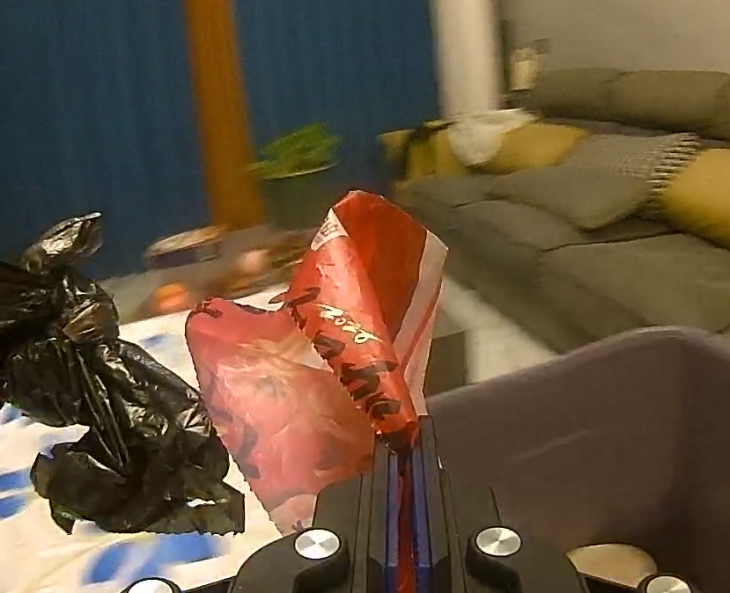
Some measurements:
<question>What distance is the black plastic bag at <53, 363> from the camera at?
a) 79 mm b) 154 mm c) 301 mm d) 587 mm</question>
<answer>b</answer>
<question>depth from camera for the grey sofa at <669, 279>
a) 484 mm b) 1147 mm c) 315 mm d) 745 mm</question>
<answer>b</answer>
<question>I'd like the distance from the camera to the red snack wrapper at <318, 363>.
a) 1425 mm b) 649 mm c) 134 mm d) 295 mm</question>
<answer>c</answer>
<question>depth from camera for the grey plastic bin at <694, 433>
a) 624 mm b) 317 mm</question>
<answer>b</answer>
<question>Need the farther of the spot at <292, 62> and the spot at <611, 300> from the camera.
a) the spot at <292, 62> b) the spot at <611, 300></question>
<answer>a</answer>
<question>What depth would a depth sensor at the camera report for the spot at <225, 78>?
a) 2896 mm b) 6002 mm</question>
<answer>a</answer>
<question>whether the spot at <589, 199> is farther from the viewer than the spot at <586, 445>
a) No b) Yes</question>
<answer>b</answer>
<question>what is distance of the spot at <417, 92> to the camera
a) 6470 mm b) 1586 mm c) 3203 mm d) 785 mm</question>
<answer>c</answer>
